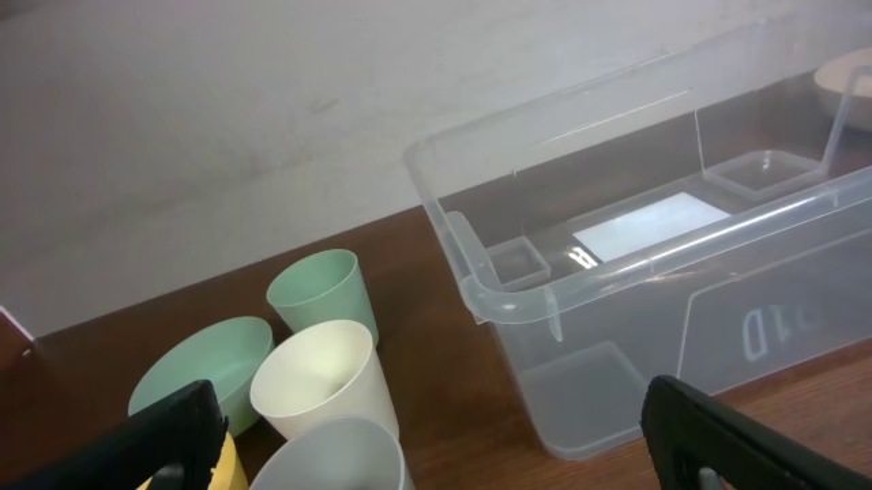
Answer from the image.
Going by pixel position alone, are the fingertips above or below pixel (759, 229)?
In the image, the fingertips are below pixel (759, 229).
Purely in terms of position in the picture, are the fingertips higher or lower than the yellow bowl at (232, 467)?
The fingertips are higher in the picture.
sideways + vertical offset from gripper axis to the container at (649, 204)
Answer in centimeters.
The in-plane displacement from the gripper axis to the container at (649, 204) amounts to 21.7 centimeters right and 8.8 centimeters down.
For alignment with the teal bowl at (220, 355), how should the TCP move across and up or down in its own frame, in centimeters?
To center the teal bowl at (220, 355) on the tool axis, the gripper moves 20.5 centimeters left and 20.3 centimeters down.
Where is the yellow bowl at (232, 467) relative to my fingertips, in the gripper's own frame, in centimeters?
Move the gripper 12.0 centimeters left, 15.8 centimeters down and 10.3 centimeters forward.
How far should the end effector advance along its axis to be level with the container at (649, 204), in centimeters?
About 35.4 centimeters along the axis.
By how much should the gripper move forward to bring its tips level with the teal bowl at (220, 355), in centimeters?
25.5 centimeters along the approach axis.
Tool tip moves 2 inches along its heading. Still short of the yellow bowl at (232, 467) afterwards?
Yes
